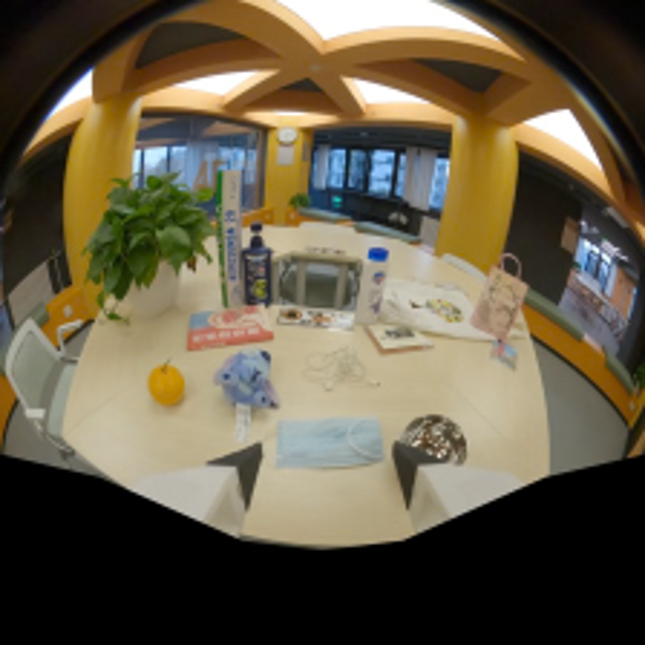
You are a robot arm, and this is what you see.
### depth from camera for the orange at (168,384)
Around 14.4 inches

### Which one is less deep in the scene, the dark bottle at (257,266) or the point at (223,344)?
The point at (223,344)

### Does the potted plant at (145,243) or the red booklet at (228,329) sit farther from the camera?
The red booklet

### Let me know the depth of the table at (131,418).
Around 13.3 inches

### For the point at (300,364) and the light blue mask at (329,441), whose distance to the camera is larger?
The point at (300,364)

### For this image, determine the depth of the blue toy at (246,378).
Around 15.4 inches

